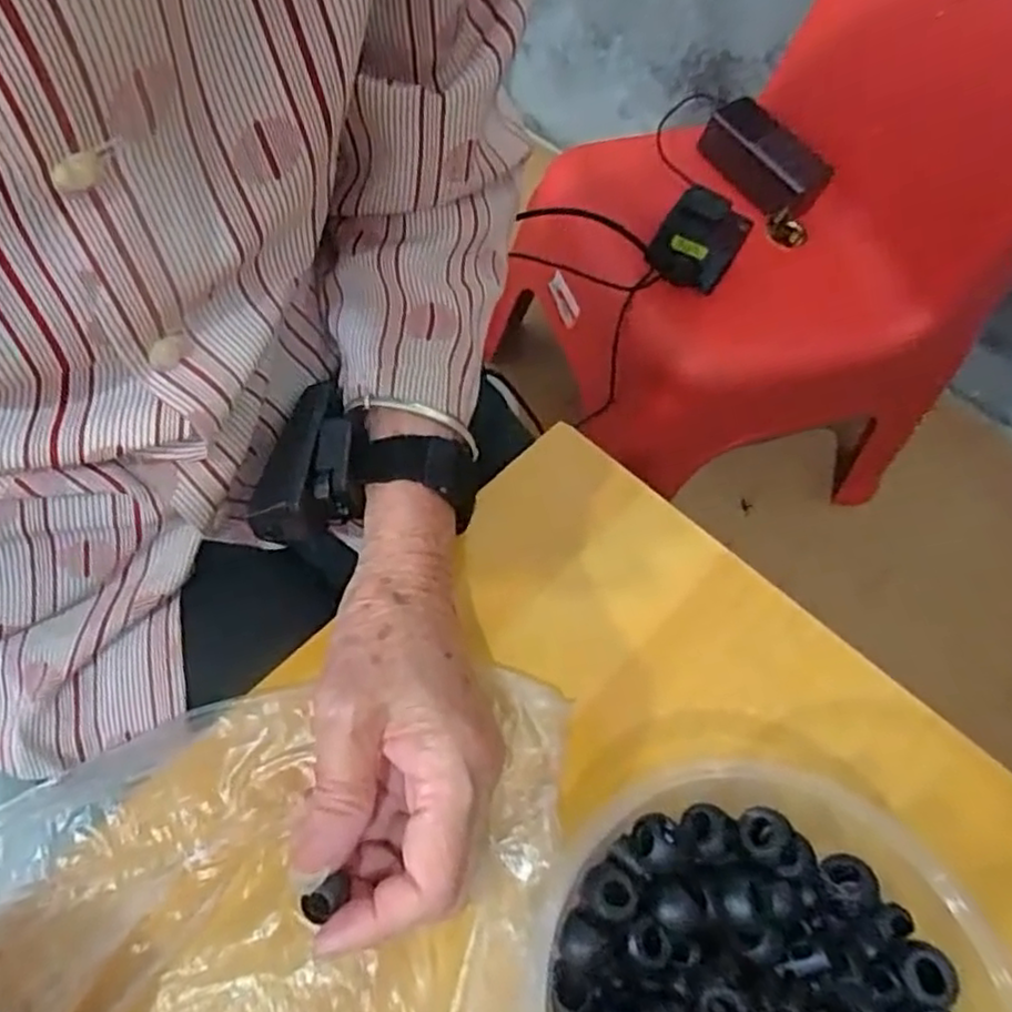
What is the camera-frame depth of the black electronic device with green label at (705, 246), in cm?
68.6
